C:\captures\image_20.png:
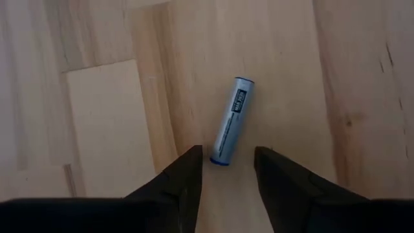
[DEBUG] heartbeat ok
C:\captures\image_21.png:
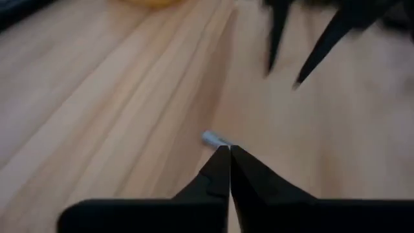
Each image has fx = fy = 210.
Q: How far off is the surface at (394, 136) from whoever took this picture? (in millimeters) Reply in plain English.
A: That's 235 mm.
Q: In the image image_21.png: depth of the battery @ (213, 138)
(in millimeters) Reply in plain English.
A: About 199 mm from the camera.
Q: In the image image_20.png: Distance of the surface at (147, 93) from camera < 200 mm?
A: Yes
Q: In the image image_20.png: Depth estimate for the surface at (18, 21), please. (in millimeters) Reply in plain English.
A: Close to 108 mm.
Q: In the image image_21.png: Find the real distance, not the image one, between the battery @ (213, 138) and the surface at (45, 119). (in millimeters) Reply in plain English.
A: Somewhere around 154 mm.
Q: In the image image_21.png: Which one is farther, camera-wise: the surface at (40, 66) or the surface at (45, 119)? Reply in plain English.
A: The farther one is the surface at (40, 66).
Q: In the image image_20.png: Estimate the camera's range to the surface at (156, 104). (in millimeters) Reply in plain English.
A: Approximately 105 mm.
